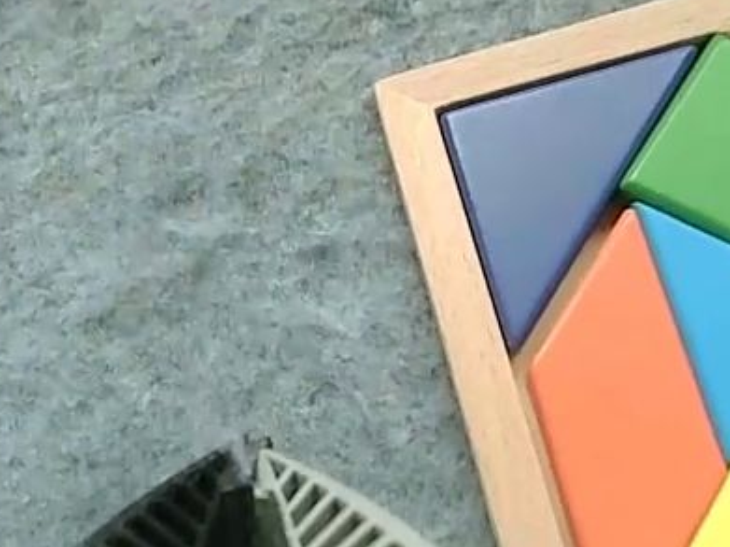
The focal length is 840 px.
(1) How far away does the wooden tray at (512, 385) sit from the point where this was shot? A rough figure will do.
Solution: I'd say 14 centimetres.
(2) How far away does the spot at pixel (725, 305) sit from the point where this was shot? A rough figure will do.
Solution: I'd say 14 centimetres.
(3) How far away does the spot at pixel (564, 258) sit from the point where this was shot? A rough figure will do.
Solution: I'd say 15 centimetres.
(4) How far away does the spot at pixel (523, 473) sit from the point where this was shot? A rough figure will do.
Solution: I'd say 14 centimetres.
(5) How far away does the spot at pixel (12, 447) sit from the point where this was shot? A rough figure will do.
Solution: I'd say 16 centimetres.
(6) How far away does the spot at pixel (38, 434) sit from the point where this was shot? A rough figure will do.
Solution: I'd say 16 centimetres.
